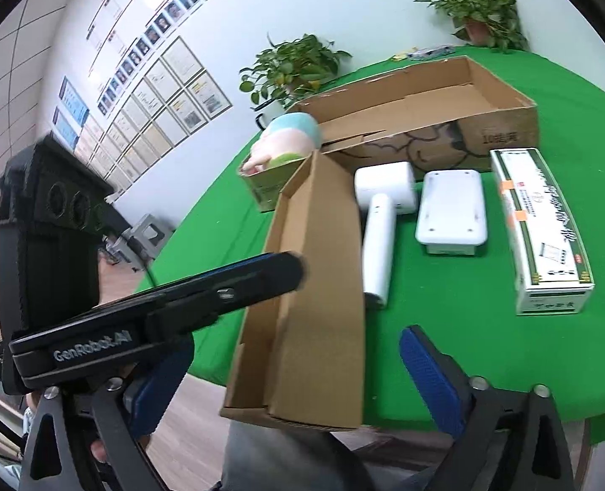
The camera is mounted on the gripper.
What's the spatial distance between the surface at (358, 185) and the surface at (181, 47)?
~226.6 cm
Estimate the true distance between the surface at (419, 137) and the surface at (397, 118).
Roughly 22.6 cm.
Find the depth of the surface at (181, 47).
Close to 152.0 cm.
Which one is more distant from the lens: the surface at (149, 161) or the surface at (468, 172)?
Probably the surface at (149, 161).
